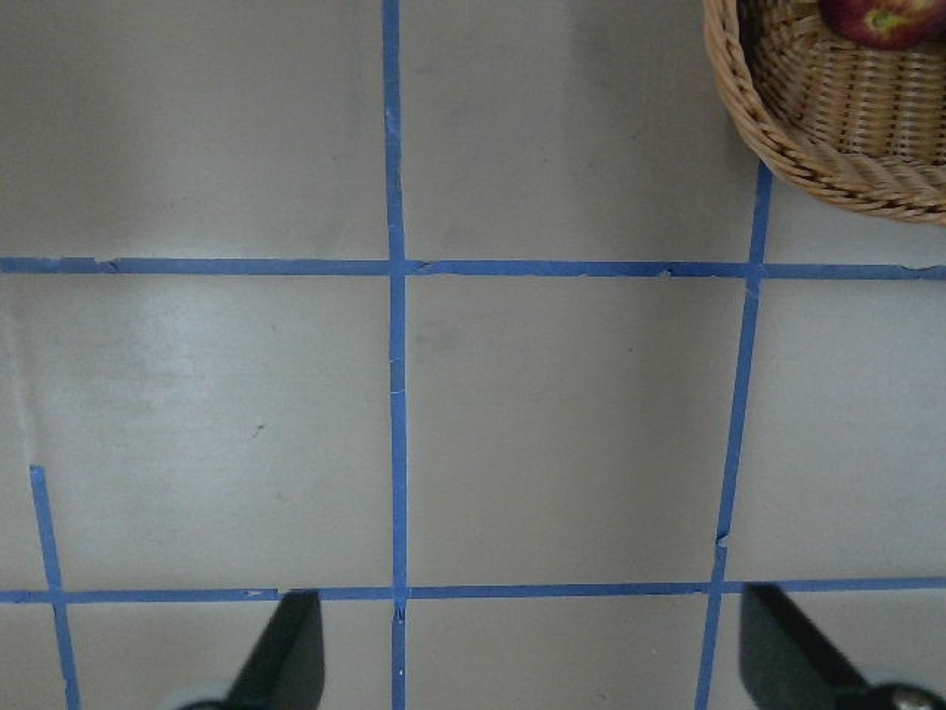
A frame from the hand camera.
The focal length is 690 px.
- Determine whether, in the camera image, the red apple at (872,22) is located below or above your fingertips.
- Above
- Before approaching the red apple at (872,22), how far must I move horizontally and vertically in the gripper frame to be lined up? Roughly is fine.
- Right 21 cm and up 22 cm
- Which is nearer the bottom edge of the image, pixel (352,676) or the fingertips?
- Pixel (352,676)
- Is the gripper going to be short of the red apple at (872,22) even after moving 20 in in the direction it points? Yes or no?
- No
